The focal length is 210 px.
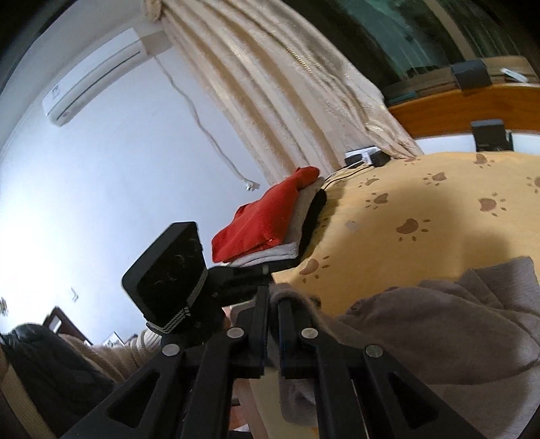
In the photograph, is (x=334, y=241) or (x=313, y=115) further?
(x=313, y=115)

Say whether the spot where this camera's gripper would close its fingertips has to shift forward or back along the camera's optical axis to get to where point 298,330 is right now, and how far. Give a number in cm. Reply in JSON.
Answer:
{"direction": "back", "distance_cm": 5.0}

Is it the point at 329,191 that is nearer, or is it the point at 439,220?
the point at 439,220

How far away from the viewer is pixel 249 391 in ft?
0.716

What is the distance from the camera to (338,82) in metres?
0.484

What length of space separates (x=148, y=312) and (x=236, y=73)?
1.068 meters

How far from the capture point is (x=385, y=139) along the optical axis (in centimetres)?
50.8

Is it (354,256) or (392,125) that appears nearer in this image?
(354,256)

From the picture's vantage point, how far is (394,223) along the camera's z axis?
0.335 m

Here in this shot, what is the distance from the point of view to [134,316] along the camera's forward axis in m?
1.155

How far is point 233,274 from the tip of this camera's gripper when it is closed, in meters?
0.104

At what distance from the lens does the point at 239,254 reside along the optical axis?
443mm

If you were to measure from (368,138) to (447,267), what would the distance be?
48.3 centimetres

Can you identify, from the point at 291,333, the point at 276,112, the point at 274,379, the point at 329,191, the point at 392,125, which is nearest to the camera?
the point at 291,333

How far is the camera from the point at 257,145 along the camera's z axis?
1.060 metres

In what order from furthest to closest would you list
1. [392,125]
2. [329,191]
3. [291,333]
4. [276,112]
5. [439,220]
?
[276,112] → [329,191] → [392,125] → [439,220] → [291,333]

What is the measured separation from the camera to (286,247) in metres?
0.402

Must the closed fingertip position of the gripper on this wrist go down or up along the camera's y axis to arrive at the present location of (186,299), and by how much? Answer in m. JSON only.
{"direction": "down", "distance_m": 0.024}

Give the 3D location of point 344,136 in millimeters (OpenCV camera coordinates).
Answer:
(285, -401, 737)

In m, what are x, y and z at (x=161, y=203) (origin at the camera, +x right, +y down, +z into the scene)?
(-0.665, -0.196, 1.100)

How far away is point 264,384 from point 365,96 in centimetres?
74.4

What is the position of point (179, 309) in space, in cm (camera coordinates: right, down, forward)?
(-8.9, 6.9, 17.4)

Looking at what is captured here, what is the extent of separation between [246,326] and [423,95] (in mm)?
700

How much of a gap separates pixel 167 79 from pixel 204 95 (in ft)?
1.009

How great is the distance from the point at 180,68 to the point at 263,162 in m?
0.901

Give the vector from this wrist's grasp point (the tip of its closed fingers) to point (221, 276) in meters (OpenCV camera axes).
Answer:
(-0.058, 0.008, 0.091)

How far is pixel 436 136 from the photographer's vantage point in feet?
1.312
